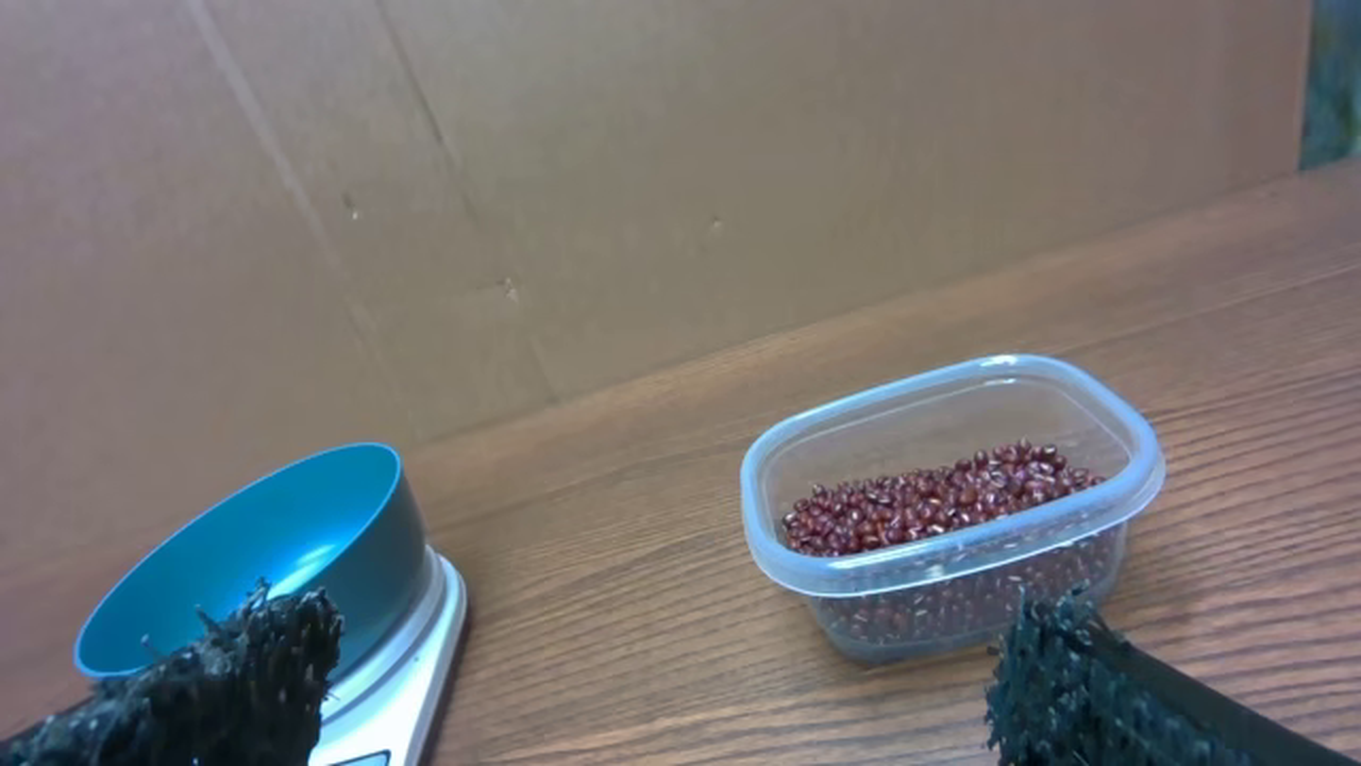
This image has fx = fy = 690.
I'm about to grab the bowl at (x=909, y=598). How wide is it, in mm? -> 150 millimeters.
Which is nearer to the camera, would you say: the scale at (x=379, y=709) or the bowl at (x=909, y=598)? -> The bowl.
